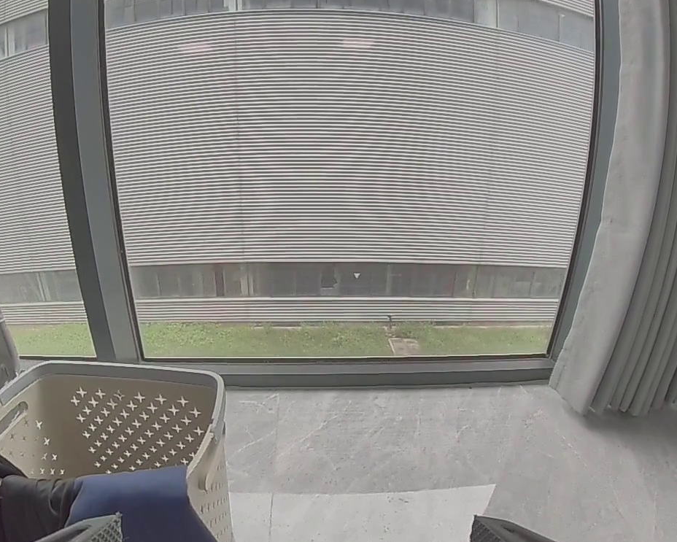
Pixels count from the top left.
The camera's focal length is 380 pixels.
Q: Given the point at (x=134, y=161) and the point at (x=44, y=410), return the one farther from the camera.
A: the point at (x=134, y=161)
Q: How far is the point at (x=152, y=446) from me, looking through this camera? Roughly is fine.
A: 59 cm
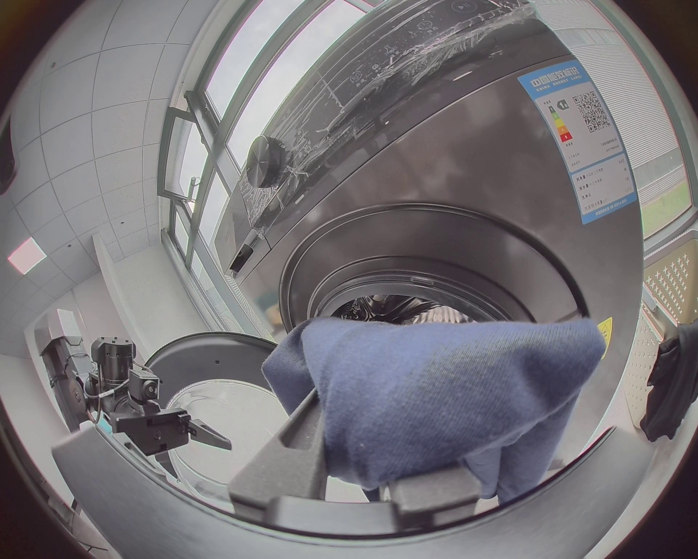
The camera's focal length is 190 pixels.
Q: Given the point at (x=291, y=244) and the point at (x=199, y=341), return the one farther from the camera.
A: the point at (x=199, y=341)
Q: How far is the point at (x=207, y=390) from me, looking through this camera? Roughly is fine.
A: 26 cm
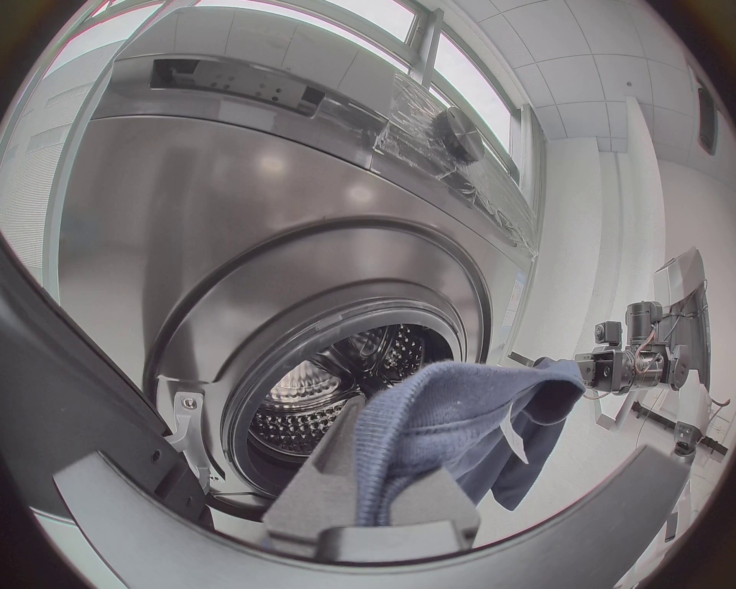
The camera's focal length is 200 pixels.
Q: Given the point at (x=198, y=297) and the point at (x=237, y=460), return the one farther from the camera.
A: the point at (x=237, y=460)
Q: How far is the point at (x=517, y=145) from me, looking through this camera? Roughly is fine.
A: 137 cm
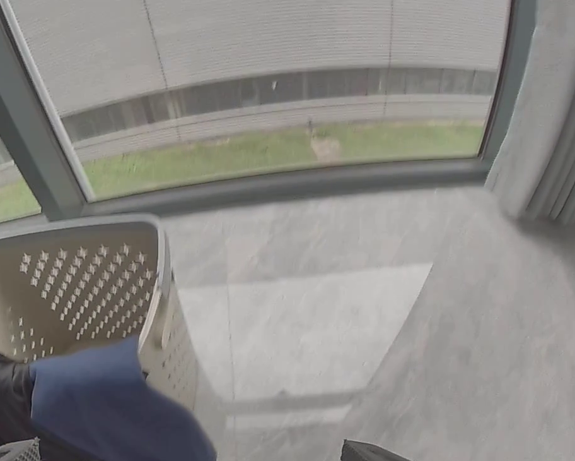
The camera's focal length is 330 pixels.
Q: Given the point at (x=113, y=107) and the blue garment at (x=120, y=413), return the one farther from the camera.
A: the point at (x=113, y=107)
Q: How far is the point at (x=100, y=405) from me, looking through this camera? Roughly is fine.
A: 25 cm
